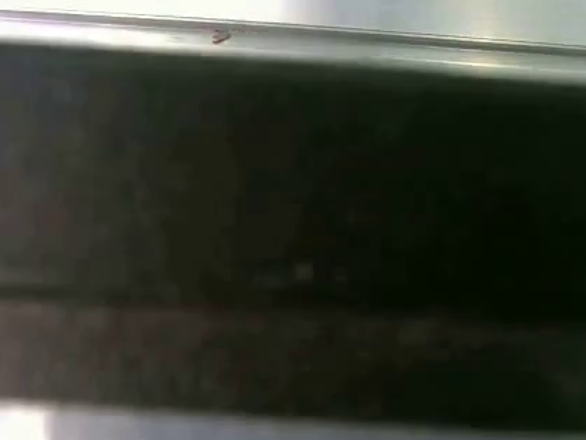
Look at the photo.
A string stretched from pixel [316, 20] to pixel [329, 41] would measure 0.009 m.
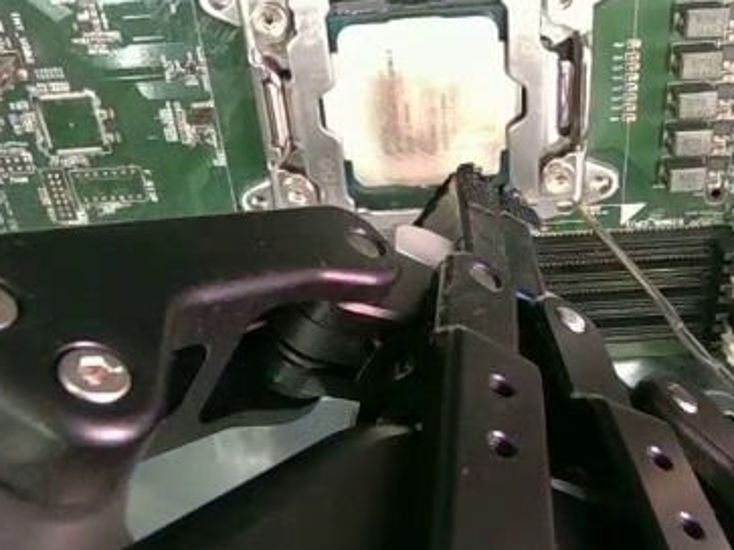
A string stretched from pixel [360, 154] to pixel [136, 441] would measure 0.145 m.
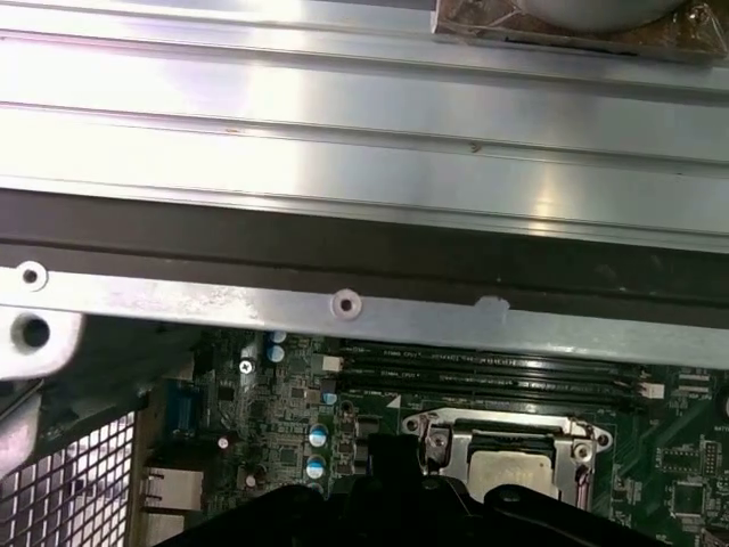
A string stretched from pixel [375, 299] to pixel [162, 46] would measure 0.245 m.
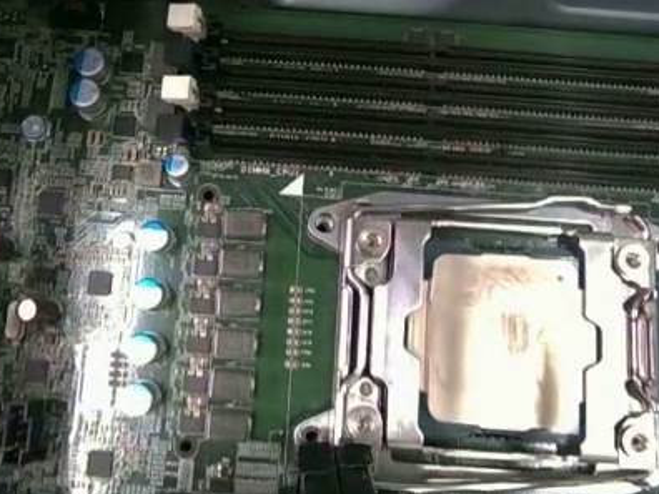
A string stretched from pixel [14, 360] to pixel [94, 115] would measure 0.069 m.
